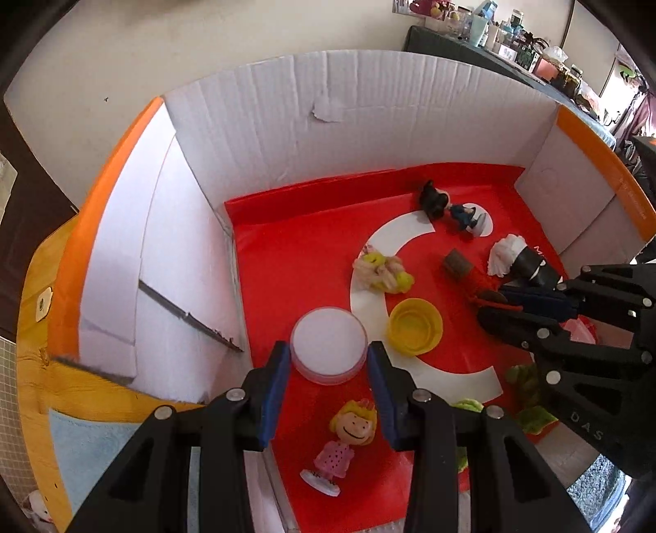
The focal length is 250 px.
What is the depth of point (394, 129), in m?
0.13
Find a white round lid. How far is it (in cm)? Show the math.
Pixel: (329, 339)
Opposite edges: (329, 307), (329, 384)
Size in the image = 384 - 307 = 77 px
Actual size: about 3.8 cm
Distance = focal length * actual size / size in the image = 250 * 3.8 / 77 = 12.3 cm
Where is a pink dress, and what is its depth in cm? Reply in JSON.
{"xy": [333, 461], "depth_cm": 9.5}
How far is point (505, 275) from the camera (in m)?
0.15
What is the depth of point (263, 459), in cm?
10.3
